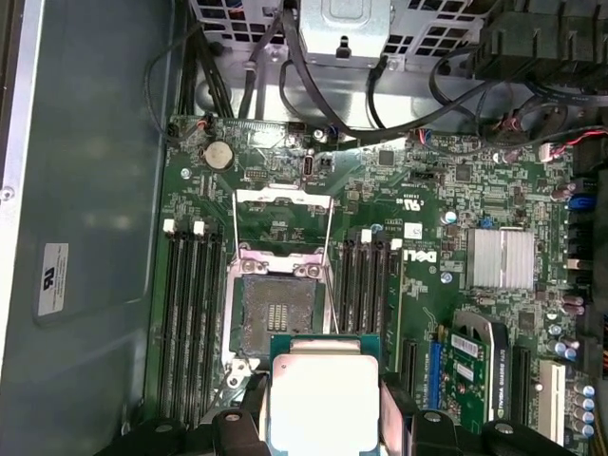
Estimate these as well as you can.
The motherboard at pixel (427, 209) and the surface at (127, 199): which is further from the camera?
motherboard at pixel (427, 209)
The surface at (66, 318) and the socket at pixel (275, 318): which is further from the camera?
socket at pixel (275, 318)
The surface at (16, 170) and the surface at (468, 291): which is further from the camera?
surface at (468, 291)
